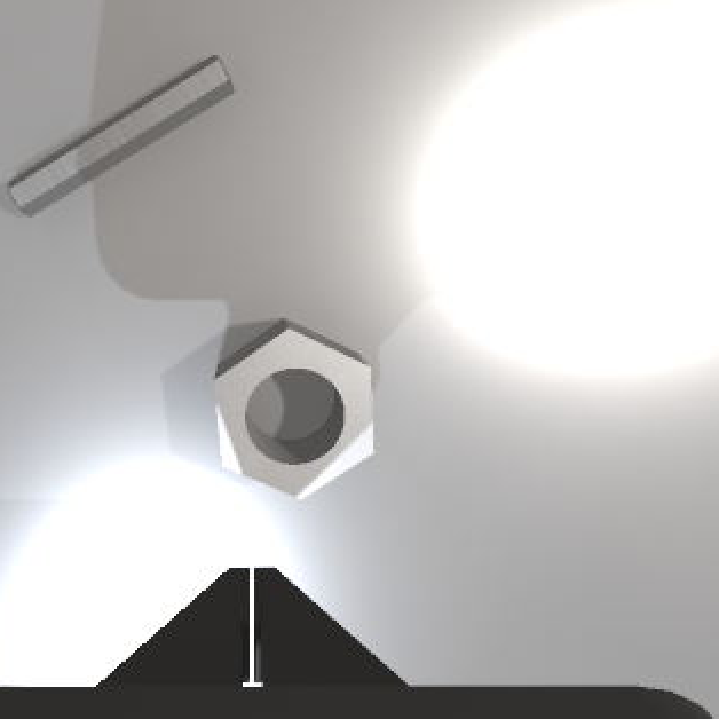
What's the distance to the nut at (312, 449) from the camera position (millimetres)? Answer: The camera is 172 mm from the nut at (312, 449).
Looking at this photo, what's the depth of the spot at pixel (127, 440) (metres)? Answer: Looks like 0.175 m.
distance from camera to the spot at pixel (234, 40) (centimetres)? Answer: I'd say 16.2 cm.
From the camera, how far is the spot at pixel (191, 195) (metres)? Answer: 0.167 m.
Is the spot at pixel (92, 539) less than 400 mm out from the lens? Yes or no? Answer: Yes
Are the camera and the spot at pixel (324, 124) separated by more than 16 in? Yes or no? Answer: No
